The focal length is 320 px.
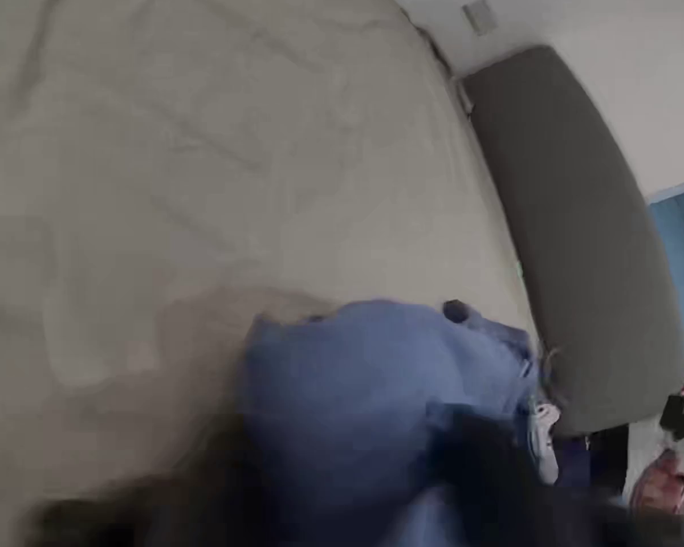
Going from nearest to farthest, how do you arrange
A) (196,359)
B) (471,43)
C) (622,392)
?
(196,359)
(622,392)
(471,43)

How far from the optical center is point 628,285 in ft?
2.314

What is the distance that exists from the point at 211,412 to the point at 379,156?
0.245m

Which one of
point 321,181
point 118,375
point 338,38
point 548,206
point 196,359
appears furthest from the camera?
point 548,206

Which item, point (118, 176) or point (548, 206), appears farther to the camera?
point (548, 206)

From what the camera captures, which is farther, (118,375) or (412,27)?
(412,27)

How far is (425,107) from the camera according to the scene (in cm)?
51.1

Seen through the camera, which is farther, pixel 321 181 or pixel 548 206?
pixel 548 206

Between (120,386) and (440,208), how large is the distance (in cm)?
37.3

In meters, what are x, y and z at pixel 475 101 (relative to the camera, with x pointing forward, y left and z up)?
(1.188, -0.564, 0.748)

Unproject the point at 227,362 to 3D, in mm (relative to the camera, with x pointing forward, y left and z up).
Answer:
(108, 41, -31)

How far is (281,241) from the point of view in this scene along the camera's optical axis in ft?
0.488

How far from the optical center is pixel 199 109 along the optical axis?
12.8 cm

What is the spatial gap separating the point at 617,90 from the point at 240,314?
1.511 meters

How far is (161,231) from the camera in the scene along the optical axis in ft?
0.336

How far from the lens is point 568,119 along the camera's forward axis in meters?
0.906

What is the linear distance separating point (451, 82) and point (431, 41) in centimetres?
20.2

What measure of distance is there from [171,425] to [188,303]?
0.134ft

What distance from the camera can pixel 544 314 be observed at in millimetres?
875

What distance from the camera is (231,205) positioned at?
131mm

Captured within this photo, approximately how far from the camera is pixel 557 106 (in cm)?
93.8

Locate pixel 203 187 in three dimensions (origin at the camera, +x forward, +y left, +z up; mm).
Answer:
(122, 56, 34)

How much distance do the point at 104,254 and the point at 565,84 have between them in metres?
1.464
